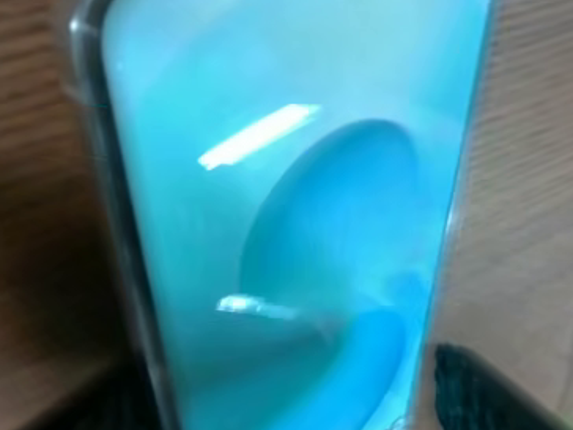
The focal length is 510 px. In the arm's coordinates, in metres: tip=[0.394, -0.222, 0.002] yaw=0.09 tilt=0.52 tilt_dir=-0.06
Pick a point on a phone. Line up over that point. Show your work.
Phone: at (279, 46)
Spot straight below the gripper: (292, 352)
Gap right in the image ≈ -0.002 m
Gap up in the image ≈ 0.059 m
Image right, in the arm's axes = (cos(yaw), sin(yaw)) = (cos(0.09), sin(0.09)) = (0.996, 0.090)
Image up, in the arm's axes = (-sin(yaw), cos(yaw)) = (-0.090, 0.996)
Move = gap right · image right + gap up · image up = -0.002 · (0.996, 0.090) + 0.059 · (-0.090, 0.996) = (-0.007, 0.059) m
Target = tip + move = (0.394, -0.222) + (-0.007, 0.059) = (0.387, -0.163) m
Distance to move = √((-0.007)² + 0.059²) = 0.059 m
Lined up already (within 0.02 m)? 0.059 ≥ 0.02, so no
